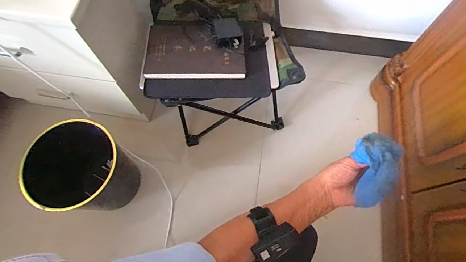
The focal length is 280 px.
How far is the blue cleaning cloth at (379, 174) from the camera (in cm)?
46.1
